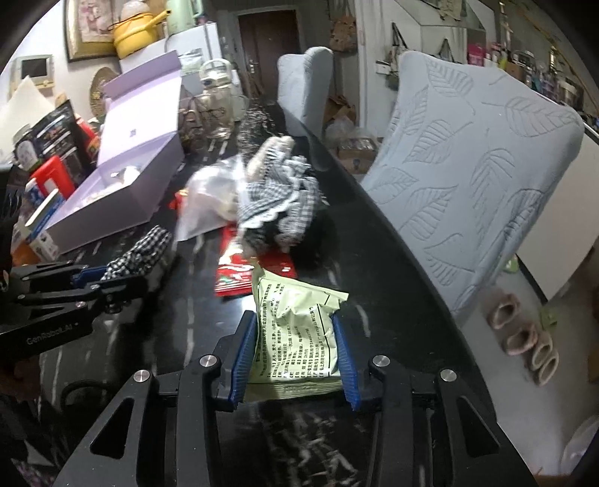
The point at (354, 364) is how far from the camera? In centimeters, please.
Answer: 7.5 cm
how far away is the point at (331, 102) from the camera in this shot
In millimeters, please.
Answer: 2027 mm
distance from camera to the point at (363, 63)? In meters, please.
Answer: 1.301 m
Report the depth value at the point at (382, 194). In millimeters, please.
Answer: 482 mm
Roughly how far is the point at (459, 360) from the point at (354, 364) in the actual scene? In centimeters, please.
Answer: 9.8 cm
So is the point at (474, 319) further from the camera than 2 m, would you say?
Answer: no
